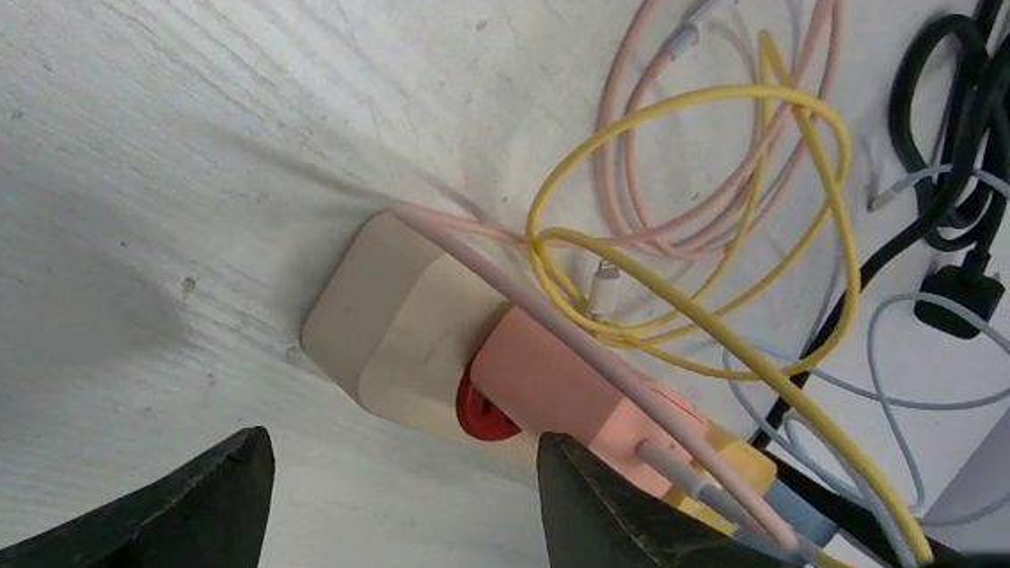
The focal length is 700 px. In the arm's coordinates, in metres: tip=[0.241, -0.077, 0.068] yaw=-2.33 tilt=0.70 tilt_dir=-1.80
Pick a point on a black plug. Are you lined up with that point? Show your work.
Black plug: at (957, 283)
Where the gripper would land if it went straight down: (344, 394)
Gap right in the picture ≈ 0.390 m
Gap up in the picture ≈ -0.074 m (as if seen from straight overhead; perspective puts the point's pixel above the landing spot)
Picture right, in the arm's axes = (cos(yaw), sin(yaw)) = (cos(-2.33), sin(-2.33)) = (-0.688, -0.725)
Picture up, in the arm's axes = (-sin(yaw), cos(yaw)) = (0.725, -0.688)
Move = gap right × picture right + gap up × picture up = 0.390 × (-0.688, -0.725) + (-0.074) × (0.725, -0.688) = (-0.322, -0.232) m
Target = tip + move = (0.241, -0.077) + (-0.322, -0.232) = (-0.081, -0.309) m
Distance to move = √((-0.322)² + (-0.232)²) = 0.397 m
Lined up (within 0.02 m)? 0.397 ≥ 0.02, so no
